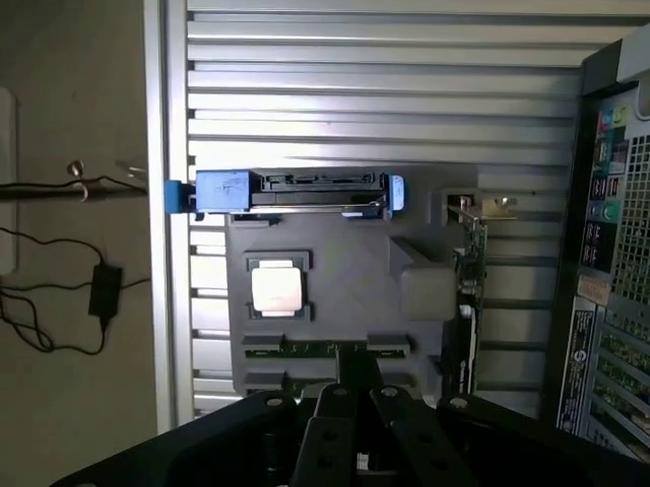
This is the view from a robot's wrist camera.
Which is farther from the spot the photo was taken from, the ram @ column 296, row 347 or the computer case @ column 609, row 254?
[a] the ram
[b] the computer case
a
Say how far the grey holder @ column 346, row 294 is from the spot at pixel column 258, row 145.
[a] 45 millimeters
[b] 83 millimeters
[c] 25 millimeters
[d] 152 millimeters
d
Looking at this photo, what's the depth of the grey holder @ column 346, row 294?
[a] 351 millimeters
[b] 169 millimeters
[c] 731 millimeters
a
Depth reading at the spot at pixel column 48, row 60?
[a] 1191 millimeters
[b] 496 millimeters
[c] 320 millimeters
[d] 769 millimeters
a
Do you think the spot at pixel column 446, row 121 or the spot at pixel column 124, row 145 is closer to the camera?
[a] the spot at pixel column 446, row 121
[b] the spot at pixel column 124, row 145
a
Could you check if the spot at pixel column 258, row 145 is closer to the camera than 660 millimeters?
[a] Yes
[b] No
a
Which of these is closer to the viewer: the spot at pixel column 257, row 331 or the spot at pixel column 621, row 137?
[a] the spot at pixel column 621, row 137
[b] the spot at pixel column 257, row 331
a
